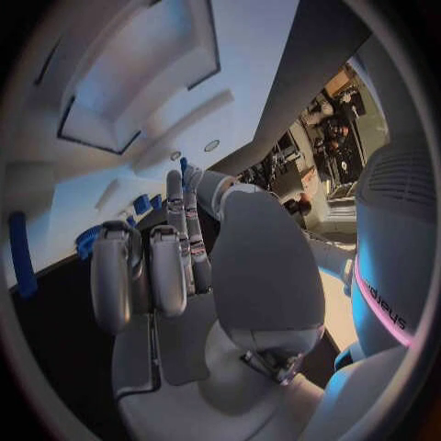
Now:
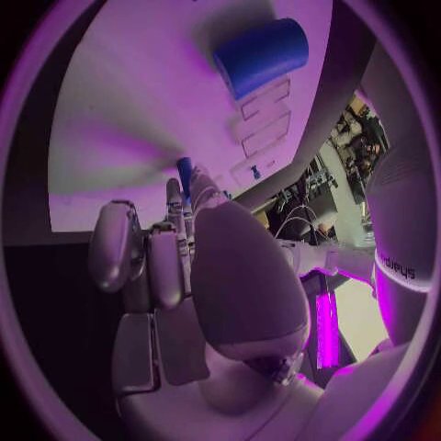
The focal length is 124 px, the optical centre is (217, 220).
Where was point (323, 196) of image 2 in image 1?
[290, 173]
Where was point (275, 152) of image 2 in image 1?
[216, 124]
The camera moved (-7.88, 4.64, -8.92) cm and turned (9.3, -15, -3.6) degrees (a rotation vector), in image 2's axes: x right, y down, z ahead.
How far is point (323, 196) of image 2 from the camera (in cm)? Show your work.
Match in image 1: (290, 173)
Lens distortion: too large to triangulate
Depth ≈ 123.2 cm
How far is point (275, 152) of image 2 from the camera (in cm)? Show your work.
Match in image 1: (216, 124)
Lens distortion: too large to triangulate
Depth ≈ 21.5 cm
